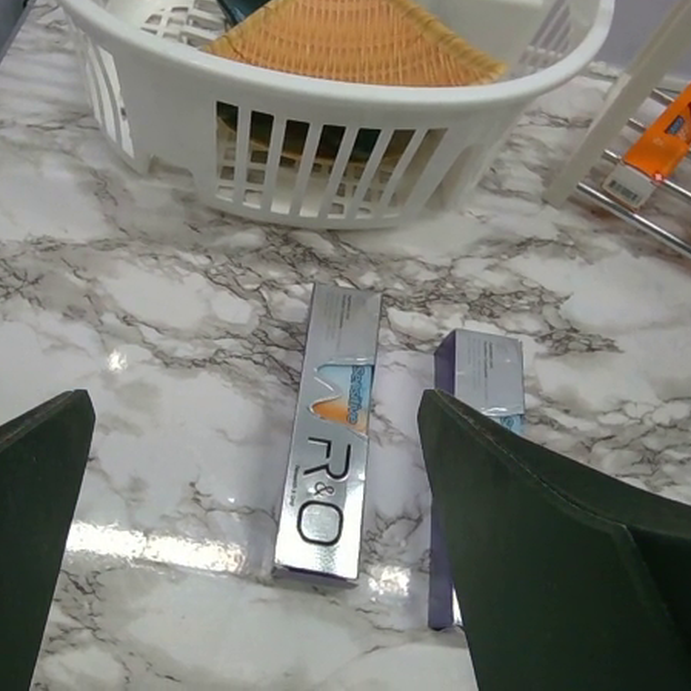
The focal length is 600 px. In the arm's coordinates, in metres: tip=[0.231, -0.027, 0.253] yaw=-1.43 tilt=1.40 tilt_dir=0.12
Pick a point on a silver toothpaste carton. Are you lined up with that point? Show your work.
Silver toothpaste carton: pixel (320, 525)
Spot straight below the gripper: (217, 562)
Error right in the picture ≈ 0.056 m
Error up in the picture ≈ 0.014 m
Picture right, in the arm's axes = (cos(yaw), sin(yaw)) = (cos(-1.43), sin(-1.43)) = (0.140, -0.990)
Picture up, in the arm's axes = (-sin(yaw), cos(yaw)) = (0.990, 0.140)
Move = error right × picture right + error up × picture up = 0.056 × (0.140, -0.990) + 0.014 × (0.990, 0.140) = (0.022, -0.053) m
Target = tip + move = (0.231, -0.027) + (0.022, -0.053) = (0.253, -0.080) m
Length of the move = √(0.022² + (-0.053)²) = 0.057 m
Lined up (within 0.02 m)? 0.057 ≥ 0.02, so no
